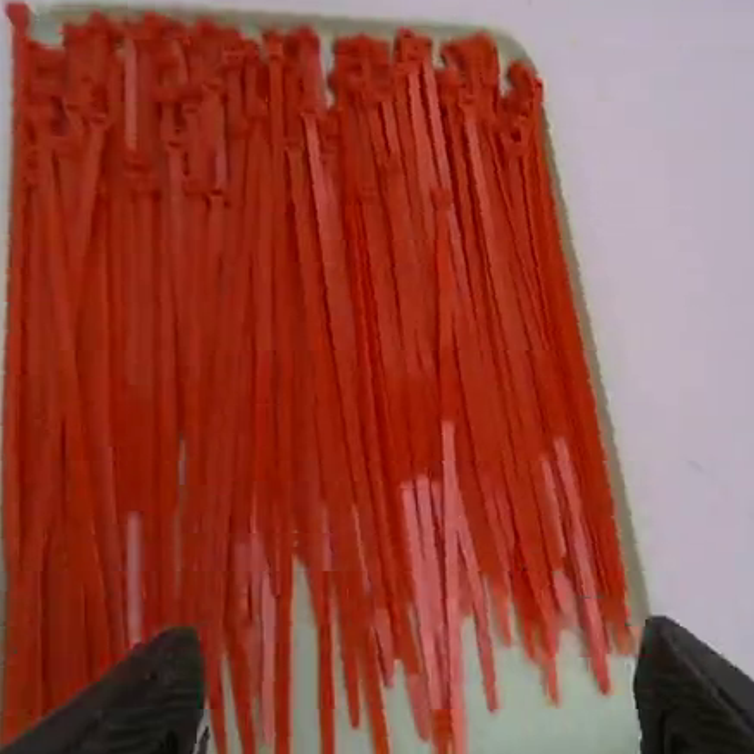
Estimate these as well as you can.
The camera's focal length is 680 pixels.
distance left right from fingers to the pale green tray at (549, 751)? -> It comes to 5.5 centimeters right.
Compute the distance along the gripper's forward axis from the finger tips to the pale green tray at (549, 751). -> Around 12.0 centimeters forward.
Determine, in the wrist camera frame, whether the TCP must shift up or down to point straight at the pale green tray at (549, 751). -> Needs to go down.
